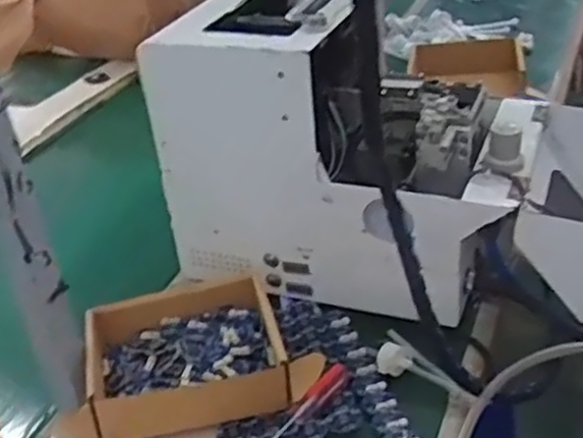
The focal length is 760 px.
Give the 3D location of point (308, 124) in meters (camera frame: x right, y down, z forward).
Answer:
(0.015, -0.082, 0.656)

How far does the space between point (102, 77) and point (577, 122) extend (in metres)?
0.867

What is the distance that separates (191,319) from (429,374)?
0.738ft

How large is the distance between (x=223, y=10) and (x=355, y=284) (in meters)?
0.298

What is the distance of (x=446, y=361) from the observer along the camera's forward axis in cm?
56.5

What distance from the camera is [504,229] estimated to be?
0.655 m

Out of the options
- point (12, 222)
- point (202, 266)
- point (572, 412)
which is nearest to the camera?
point (12, 222)

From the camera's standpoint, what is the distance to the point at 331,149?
0.744m

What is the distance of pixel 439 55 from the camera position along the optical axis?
1194 mm

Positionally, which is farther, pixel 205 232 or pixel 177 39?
pixel 205 232

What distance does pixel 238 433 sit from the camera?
62.8cm

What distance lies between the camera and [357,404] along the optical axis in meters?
0.645

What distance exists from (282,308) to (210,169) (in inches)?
6.23

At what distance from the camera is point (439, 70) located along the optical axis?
3.983 feet

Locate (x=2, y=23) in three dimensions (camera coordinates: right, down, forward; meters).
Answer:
(-0.526, -0.354, 1.379)

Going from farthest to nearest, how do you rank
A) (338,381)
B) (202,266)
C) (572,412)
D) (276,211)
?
1. (572,412)
2. (202,266)
3. (276,211)
4. (338,381)

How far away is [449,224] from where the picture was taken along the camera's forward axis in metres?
0.658

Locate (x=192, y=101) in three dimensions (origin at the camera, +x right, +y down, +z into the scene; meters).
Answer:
(-0.087, -0.104, 0.669)

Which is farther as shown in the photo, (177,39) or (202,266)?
(202,266)

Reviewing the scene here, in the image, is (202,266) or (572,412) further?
(572,412)

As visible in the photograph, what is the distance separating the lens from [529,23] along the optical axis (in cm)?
156.8

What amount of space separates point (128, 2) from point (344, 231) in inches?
30.91

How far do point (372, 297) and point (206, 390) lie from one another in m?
0.198
